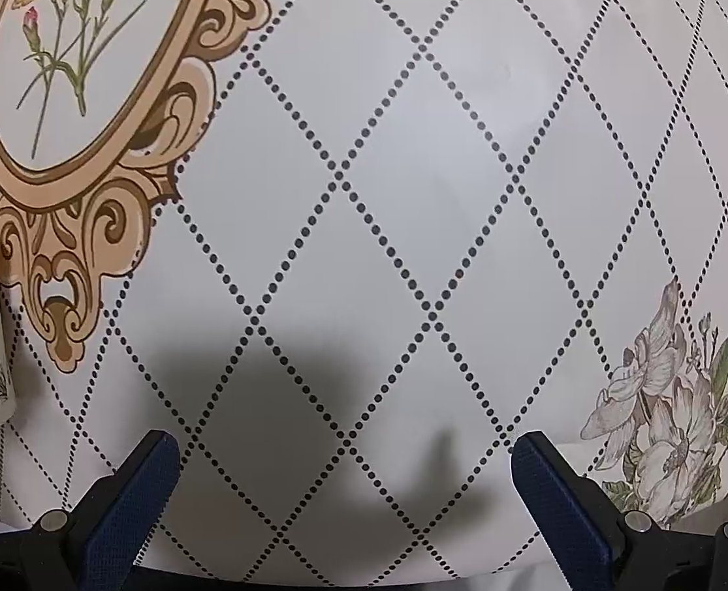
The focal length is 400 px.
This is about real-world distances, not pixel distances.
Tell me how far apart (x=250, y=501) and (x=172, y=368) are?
2.51 inches

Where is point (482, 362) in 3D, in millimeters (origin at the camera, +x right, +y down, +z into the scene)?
(41, 23, 135)

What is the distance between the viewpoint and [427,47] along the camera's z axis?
0.12m

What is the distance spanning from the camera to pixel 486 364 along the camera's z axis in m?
0.14

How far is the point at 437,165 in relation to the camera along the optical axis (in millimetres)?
124

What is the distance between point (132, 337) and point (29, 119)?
0.11m

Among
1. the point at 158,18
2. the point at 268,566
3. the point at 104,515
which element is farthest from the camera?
the point at 268,566

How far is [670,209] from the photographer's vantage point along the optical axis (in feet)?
0.42

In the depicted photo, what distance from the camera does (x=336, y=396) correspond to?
135 mm

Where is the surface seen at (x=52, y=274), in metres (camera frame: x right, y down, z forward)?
(-0.125, -0.010, 0.126)

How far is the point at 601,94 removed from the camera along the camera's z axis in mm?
120

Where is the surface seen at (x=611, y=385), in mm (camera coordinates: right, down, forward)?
(102, 35, 140)

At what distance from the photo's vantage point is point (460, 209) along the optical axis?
0.415 feet

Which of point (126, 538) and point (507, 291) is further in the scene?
point (507, 291)

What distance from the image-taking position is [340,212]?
0.413 ft

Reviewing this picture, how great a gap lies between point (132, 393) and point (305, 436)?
0.07 meters

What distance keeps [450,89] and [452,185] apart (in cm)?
3.4

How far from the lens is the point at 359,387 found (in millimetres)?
135

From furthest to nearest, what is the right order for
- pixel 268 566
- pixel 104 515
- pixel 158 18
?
pixel 268 566
pixel 158 18
pixel 104 515

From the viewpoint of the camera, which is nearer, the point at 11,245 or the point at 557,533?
the point at 557,533

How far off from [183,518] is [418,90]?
19.4 centimetres

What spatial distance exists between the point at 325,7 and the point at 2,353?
19.7 cm

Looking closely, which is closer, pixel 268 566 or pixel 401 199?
pixel 401 199
